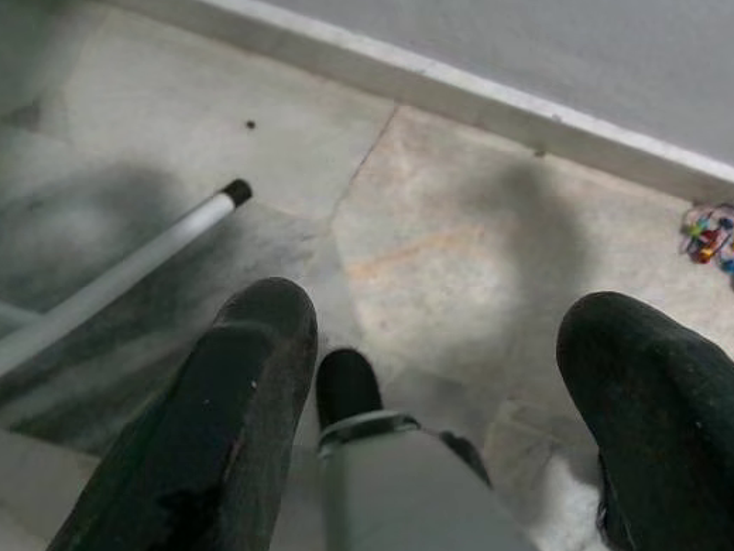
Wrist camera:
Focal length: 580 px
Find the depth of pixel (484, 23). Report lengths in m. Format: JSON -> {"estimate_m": 0.492}
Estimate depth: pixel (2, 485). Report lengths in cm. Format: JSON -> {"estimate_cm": 62.1}
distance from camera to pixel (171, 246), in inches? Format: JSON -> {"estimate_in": 23.0}
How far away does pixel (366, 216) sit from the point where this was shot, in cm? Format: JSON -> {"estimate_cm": 65.2}
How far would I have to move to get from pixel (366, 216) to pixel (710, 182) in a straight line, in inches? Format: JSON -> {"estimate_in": 15.0}
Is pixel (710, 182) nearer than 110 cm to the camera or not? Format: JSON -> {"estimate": true}
